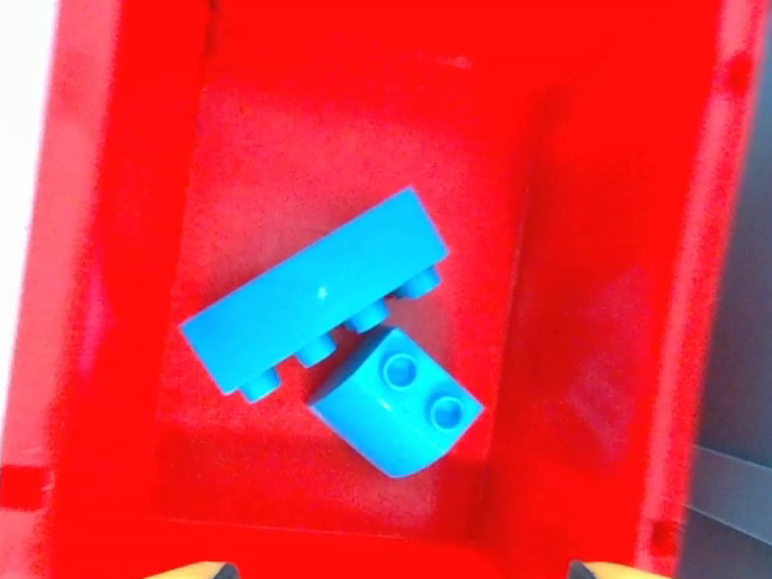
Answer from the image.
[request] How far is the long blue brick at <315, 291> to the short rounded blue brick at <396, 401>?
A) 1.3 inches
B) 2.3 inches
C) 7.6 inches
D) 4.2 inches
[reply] A)
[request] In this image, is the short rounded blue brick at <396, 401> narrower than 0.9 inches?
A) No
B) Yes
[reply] A)
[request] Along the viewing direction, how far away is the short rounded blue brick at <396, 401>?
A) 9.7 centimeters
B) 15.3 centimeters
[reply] B)
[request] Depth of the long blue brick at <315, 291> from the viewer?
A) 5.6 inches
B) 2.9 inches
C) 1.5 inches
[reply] A)
